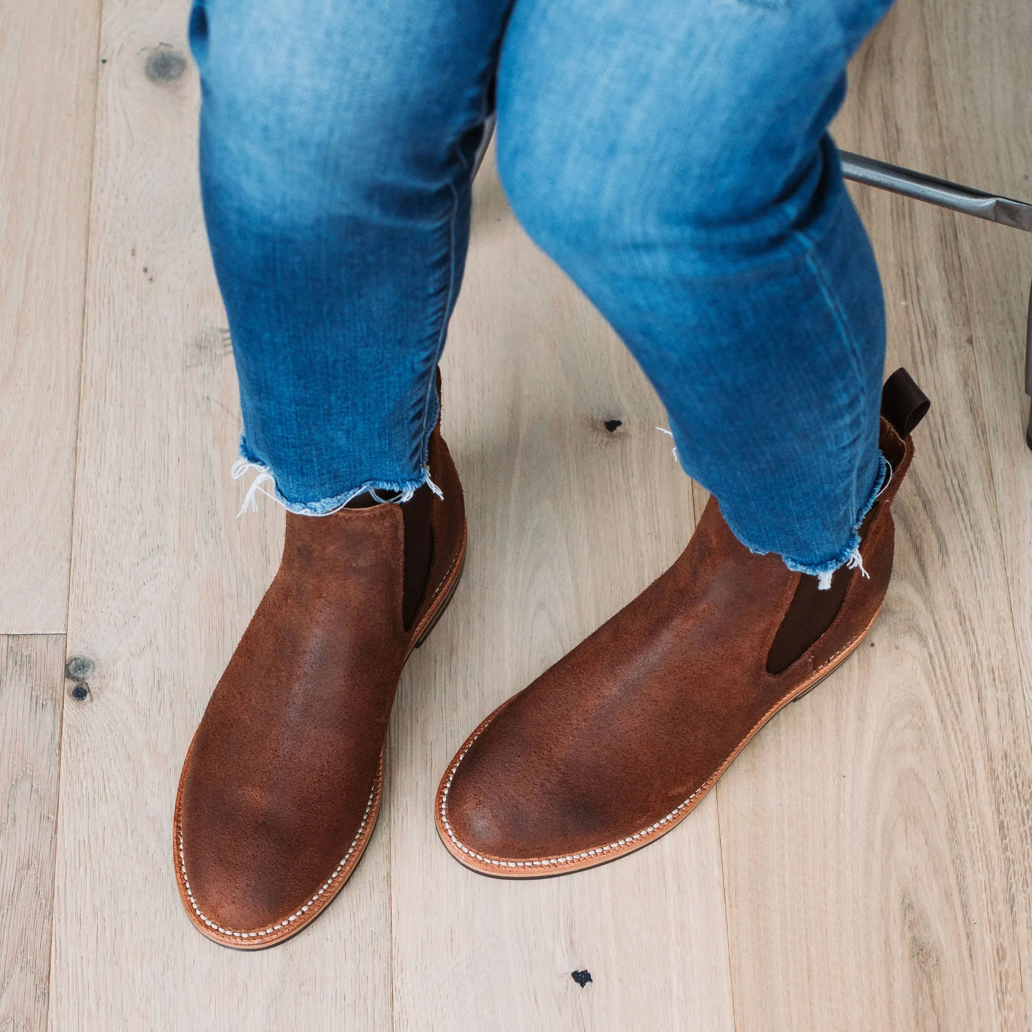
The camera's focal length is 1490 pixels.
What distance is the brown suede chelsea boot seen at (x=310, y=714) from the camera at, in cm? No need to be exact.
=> The z-distance from the camera to the brown suede chelsea boot seen at (x=310, y=714) is 74 centimetres.
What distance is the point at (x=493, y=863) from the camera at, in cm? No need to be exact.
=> The z-distance from the camera to the point at (x=493, y=863) is 76 centimetres.
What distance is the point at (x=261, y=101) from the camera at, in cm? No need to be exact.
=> The z-distance from the camera to the point at (x=261, y=101) is 56 centimetres.
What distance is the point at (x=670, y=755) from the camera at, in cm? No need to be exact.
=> The z-distance from the camera to the point at (x=670, y=755) is 75 centimetres.
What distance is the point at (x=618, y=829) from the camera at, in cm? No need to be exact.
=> The z-distance from the camera to the point at (x=618, y=829) is 76 centimetres.
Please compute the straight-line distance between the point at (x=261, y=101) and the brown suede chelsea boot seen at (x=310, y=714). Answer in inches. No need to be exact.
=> Taking depth into account, the point at (x=261, y=101) and the brown suede chelsea boot seen at (x=310, y=714) are 12 inches apart.
